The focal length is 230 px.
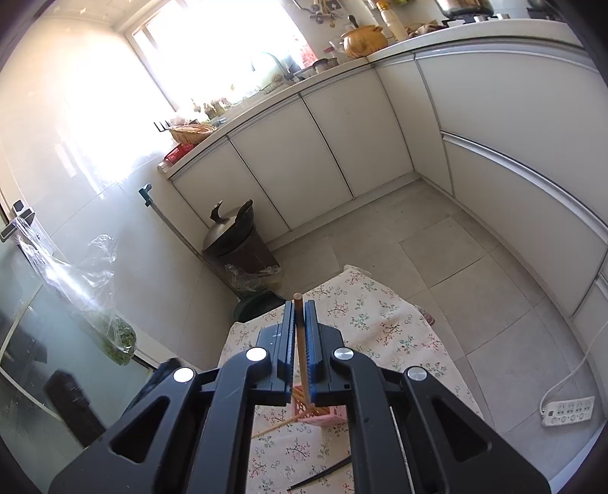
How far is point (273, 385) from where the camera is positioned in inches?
2.64

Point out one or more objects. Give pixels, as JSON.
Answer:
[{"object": "wooden chopstick", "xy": [299, 323]}]

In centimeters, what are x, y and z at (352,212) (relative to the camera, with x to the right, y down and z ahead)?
(30.6, -23.1, 134.3)

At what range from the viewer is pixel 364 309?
531mm

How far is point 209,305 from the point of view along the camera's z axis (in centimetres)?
100.6

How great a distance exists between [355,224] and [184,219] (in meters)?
0.914

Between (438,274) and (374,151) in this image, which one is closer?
(438,274)

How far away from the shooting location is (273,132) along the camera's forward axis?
1015 mm

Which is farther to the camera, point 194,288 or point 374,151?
point 374,151

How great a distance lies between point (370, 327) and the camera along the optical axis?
483 mm

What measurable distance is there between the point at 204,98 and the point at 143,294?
143.1 centimetres

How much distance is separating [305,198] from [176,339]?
93.2 centimetres

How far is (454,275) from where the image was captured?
2.387 feet

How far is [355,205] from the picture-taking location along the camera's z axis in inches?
51.51

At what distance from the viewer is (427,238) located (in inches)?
36.27

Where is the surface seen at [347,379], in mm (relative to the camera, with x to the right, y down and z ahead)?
(16, 43, 69)

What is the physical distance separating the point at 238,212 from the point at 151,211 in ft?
1.379

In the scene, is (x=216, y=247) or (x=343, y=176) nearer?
(x=216, y=247)
